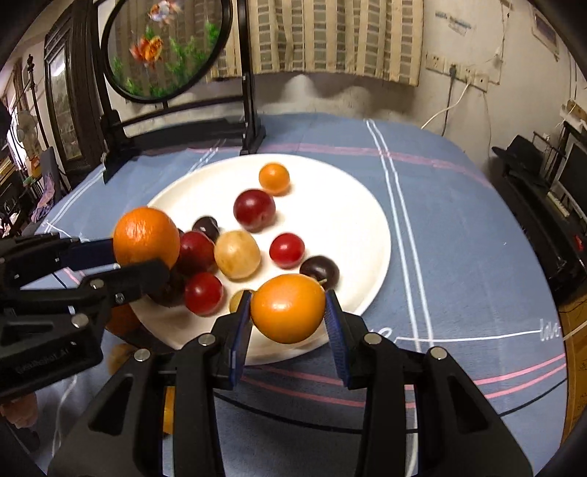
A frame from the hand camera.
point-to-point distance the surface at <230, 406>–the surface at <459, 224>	29 centimetres
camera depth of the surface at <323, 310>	11 centimetres
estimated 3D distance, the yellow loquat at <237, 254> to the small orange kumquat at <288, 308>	8 centimetres
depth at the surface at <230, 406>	12 centimetres
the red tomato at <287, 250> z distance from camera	18 centimetres
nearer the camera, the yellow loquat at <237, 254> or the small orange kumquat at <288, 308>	the small orange kumquat
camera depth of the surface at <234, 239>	17 centimetres
